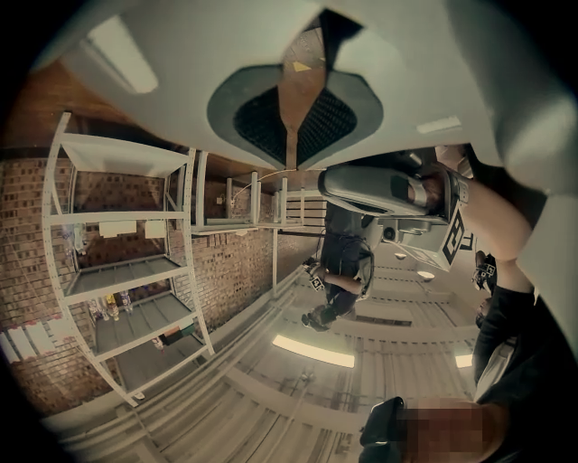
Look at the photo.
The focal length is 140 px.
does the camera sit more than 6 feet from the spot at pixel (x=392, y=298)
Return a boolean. True
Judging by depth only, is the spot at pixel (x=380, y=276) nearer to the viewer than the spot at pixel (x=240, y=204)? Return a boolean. False
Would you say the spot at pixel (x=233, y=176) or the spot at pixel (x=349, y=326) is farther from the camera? The spot at pixel (x=349, y=326).
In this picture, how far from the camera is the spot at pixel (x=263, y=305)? Roughly 9.2 feet.
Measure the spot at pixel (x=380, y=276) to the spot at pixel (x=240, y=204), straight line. Roughly 15.7 feet.
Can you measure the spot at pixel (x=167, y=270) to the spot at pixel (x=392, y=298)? Roughly 14.6 feet.
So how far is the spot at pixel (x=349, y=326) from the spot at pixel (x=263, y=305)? Roughly 6.0 feet.
